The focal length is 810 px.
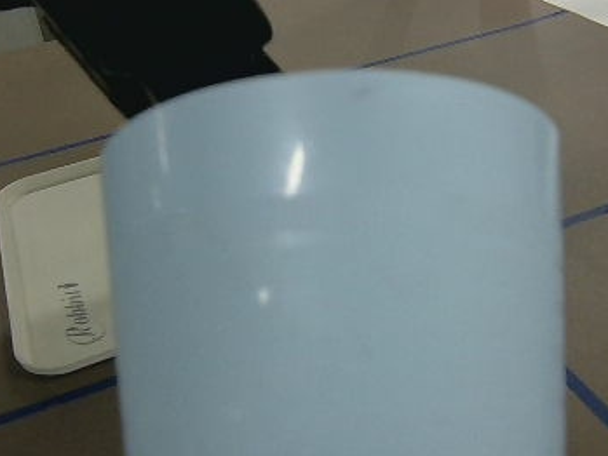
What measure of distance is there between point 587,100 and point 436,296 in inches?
29.41

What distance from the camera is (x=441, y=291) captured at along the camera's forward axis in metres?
0.132

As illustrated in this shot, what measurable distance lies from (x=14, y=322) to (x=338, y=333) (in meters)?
0.542

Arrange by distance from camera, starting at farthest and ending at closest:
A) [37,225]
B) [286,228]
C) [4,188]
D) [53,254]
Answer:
[4,188], [37,225], [53,254], [286,228]

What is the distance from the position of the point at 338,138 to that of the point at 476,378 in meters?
0.046

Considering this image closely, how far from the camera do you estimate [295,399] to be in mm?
129

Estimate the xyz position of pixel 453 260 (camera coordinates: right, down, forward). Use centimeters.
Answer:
(2.5, 0.5, 13.3)

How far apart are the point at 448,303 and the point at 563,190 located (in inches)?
22.98

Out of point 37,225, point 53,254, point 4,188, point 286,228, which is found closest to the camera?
point 286,228

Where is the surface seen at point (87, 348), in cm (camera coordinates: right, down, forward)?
(-15.4, 8.6, 58.4)

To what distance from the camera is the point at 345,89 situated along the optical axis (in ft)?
0.435

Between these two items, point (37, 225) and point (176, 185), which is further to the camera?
point (37, 225)

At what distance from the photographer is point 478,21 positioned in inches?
41.15

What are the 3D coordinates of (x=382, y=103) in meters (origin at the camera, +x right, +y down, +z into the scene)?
(0.013, -0.021, 0.133)

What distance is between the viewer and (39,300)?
0.644 metres

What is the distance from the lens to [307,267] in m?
0.129

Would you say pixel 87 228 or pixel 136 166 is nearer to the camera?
pixel 136 166

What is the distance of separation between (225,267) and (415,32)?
3.161ft

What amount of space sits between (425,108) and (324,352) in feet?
0.143

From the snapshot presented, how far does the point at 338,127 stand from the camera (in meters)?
0.132

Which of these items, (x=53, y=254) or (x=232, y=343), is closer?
(x=232, y=343)

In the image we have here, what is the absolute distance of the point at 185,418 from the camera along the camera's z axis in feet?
0.452

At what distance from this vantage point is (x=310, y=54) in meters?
1.024
